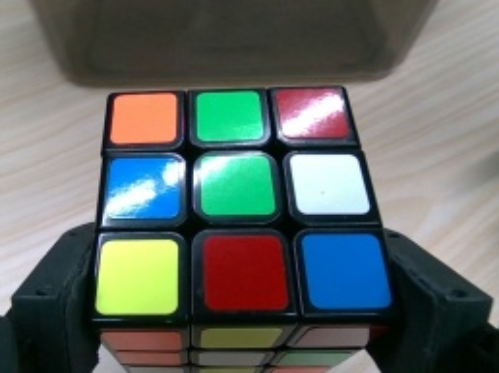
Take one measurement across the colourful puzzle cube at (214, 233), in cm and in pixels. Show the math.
Actual size ~ 5.3 cm
Edge pixels: (97, 236), (382, 230)
Apparent size = sqrt((382 - 97)**2 + (236 - 230)**2) = 285 px
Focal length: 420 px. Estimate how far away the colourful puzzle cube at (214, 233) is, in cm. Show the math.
Distance = focal length * actual size / apparent size = 420 * 5.3 / 285 = 7.8 cm
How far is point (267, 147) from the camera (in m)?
0.09
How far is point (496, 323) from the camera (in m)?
0.15
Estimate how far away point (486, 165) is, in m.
0.20
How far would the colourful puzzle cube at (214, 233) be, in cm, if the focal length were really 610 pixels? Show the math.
Distance = focal length * actual size / apparent size = 610 * 5.3 / 285 = 11.3 cm
